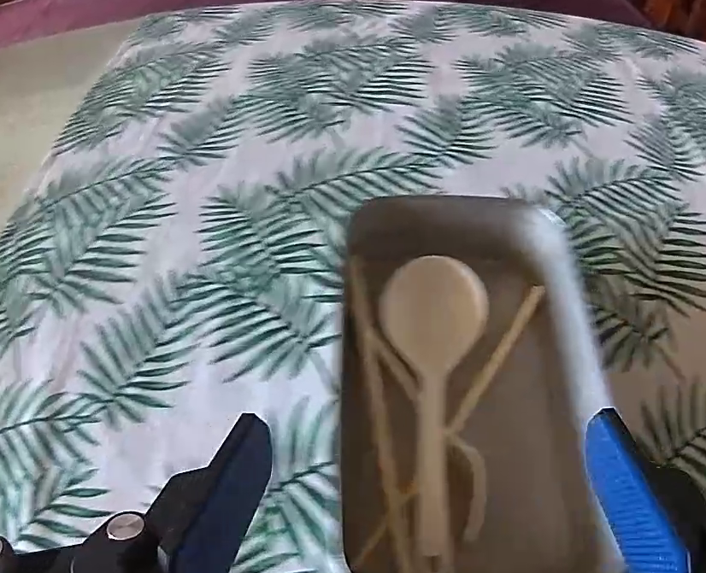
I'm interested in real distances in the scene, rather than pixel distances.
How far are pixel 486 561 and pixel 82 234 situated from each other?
0.340m

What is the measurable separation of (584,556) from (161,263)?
0.305m

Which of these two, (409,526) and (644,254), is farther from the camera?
(644,254)

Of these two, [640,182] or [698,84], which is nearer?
[640,182]

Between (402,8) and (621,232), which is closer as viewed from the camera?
(621,232)

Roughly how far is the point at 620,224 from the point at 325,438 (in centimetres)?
25.6

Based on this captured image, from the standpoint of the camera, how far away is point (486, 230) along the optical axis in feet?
0.976

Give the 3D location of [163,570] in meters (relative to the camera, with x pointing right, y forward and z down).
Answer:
(-0.034, 0.076, 0.047)

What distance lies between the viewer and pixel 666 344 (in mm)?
285

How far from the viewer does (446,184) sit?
374mm

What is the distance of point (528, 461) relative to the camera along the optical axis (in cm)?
24.6

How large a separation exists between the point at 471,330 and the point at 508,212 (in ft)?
0.232

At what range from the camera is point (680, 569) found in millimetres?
64

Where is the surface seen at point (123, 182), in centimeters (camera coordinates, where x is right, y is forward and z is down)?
(-18.6, 38.8, -8.2)

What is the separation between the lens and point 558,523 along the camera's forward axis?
0.225m

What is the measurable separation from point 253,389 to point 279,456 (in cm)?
4.1

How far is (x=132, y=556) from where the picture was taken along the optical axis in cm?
7.5

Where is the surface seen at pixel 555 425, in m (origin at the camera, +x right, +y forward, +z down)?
(0.106, 0.257, 0.075)

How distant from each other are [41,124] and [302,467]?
1.445ft

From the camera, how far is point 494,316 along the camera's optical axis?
29.9 cm

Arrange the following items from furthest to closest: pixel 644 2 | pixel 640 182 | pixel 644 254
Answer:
pixel 644 2 > pixel 640 182 > pixel 644 254

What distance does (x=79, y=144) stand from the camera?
0.425 meters

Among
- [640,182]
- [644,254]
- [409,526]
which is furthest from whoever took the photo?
[640,182]
